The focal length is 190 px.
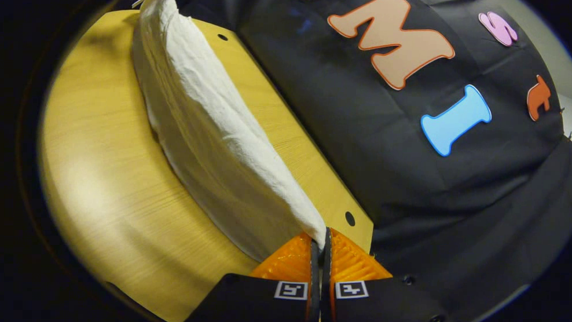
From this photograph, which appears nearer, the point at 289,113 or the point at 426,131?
the point at 426,131

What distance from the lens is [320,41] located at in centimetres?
54.9

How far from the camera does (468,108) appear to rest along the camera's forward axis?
1.192ft

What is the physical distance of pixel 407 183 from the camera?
537 millimetres

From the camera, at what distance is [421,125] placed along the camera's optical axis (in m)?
0.463

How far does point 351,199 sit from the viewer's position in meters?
0.648

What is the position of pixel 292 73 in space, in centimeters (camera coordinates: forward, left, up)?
(62.6, -1.1, 36.8)

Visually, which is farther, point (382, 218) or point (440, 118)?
point (382, 218)

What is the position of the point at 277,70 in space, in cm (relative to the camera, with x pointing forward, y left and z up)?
(66.2, 4.8, 40.7)

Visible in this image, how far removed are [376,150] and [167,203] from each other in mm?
582

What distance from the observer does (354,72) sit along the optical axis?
0.515 meters

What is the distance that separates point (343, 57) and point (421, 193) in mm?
622

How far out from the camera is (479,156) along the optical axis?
389 mm

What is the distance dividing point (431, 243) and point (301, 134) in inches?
28.90

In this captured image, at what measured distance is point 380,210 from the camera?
0.633 metres

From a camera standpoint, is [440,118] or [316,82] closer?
[440,118]

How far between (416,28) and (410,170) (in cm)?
57.3

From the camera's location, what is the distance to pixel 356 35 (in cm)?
46.8

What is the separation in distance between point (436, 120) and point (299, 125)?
0.487 m

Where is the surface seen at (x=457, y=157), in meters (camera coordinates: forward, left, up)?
(0.431, -0.574, 0.006)

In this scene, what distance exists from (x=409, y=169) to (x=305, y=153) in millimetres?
359
